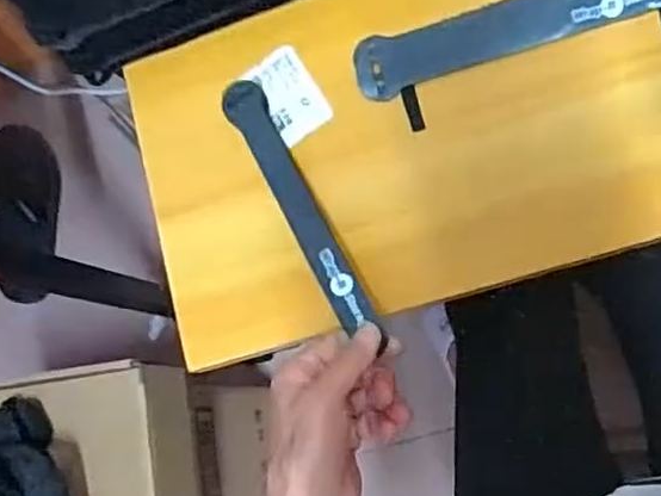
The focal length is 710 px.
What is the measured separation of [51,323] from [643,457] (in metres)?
0.989

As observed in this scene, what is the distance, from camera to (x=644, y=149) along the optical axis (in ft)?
1.326

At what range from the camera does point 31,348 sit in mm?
1235

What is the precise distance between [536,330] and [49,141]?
87.7 centimetres

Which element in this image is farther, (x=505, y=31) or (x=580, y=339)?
(x=580, y=339)

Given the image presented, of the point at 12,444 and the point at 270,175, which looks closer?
the point at 270,175

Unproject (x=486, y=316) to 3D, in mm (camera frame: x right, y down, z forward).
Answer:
(123, 53, 546)

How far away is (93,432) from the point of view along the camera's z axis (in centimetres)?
66.4

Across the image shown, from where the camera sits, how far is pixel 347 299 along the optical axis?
419mm

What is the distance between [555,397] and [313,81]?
290mm

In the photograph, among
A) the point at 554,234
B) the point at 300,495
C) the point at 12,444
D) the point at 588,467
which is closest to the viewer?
the point at 300,495

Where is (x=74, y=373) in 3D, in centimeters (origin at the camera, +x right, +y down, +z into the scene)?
(-22.3, 11.7, 68.6)

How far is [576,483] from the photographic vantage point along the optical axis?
0.518 metres

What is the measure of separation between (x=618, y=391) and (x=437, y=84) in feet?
0.880

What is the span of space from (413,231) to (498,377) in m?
0.167

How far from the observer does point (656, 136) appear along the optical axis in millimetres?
403

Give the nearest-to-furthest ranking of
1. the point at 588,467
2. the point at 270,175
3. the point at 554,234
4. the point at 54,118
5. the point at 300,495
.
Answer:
the point at 300,495 → the point at 554,234 → the point at 270,175 → the point at 588,467 → the point at 54,118

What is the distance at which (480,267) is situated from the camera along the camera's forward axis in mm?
432

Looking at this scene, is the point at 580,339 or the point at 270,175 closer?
the point at 270,175

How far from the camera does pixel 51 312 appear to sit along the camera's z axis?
1222 millimetres

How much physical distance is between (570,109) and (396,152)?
109 mm

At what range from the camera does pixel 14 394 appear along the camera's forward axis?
69.4 centimetres

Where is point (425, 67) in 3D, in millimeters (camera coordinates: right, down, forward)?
(63, -111, 466)
